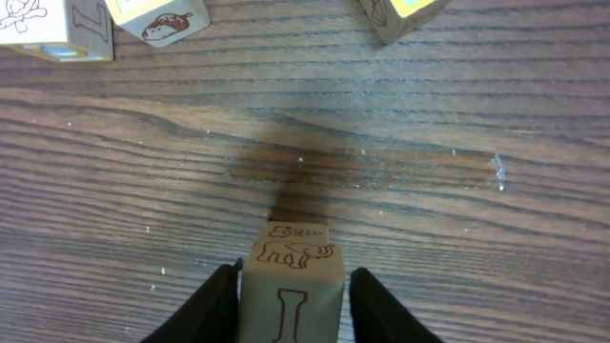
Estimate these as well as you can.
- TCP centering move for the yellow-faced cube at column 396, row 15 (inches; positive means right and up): (1.4, 3.0)
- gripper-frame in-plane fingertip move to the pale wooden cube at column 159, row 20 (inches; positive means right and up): (-2.3, 2.9)
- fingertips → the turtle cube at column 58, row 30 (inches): 5.3
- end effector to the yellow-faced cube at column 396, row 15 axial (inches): 2.2
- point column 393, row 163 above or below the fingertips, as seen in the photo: above
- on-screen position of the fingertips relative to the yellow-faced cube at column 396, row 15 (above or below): below
